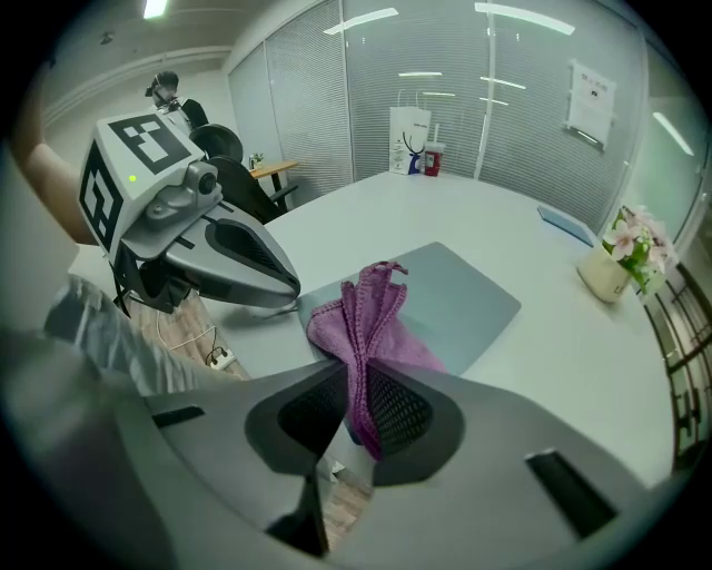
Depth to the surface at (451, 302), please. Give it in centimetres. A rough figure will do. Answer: 17 centimetres
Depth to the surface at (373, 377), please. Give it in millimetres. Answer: 97 millimetres
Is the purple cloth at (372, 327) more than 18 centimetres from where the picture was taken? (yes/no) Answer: no
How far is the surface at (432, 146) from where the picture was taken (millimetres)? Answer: 557 millimetres
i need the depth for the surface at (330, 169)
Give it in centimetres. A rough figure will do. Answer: 162 centimetres
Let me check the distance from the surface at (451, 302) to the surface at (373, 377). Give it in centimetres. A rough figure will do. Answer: 12 centimetres
